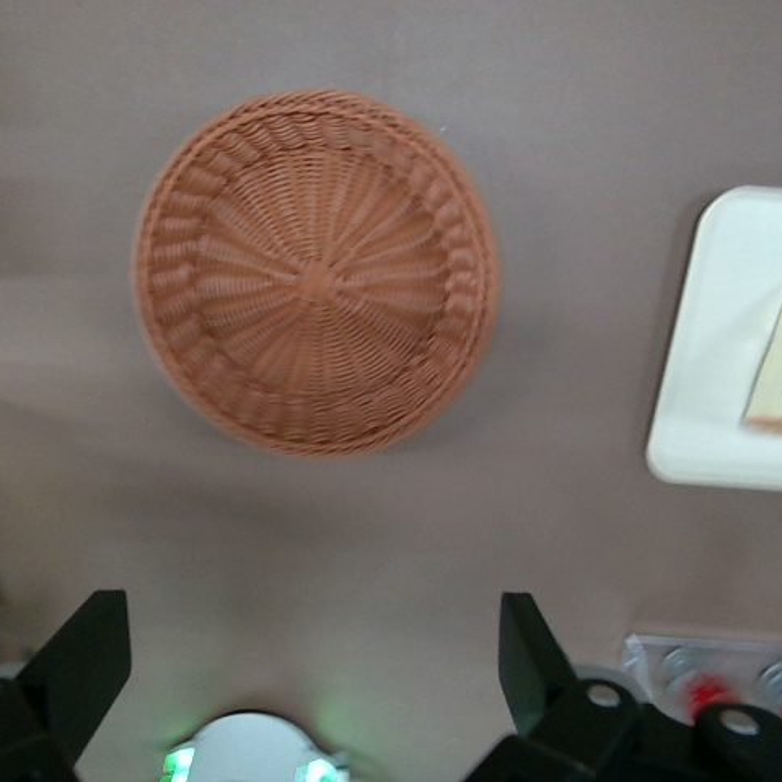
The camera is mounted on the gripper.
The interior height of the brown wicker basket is 4.9 centimeters.
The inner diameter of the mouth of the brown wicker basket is 27.4 centimeters.
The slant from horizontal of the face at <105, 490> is 0°.
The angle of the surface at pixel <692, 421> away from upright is 89°.
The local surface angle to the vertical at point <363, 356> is 88°.
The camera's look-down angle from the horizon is 72°.
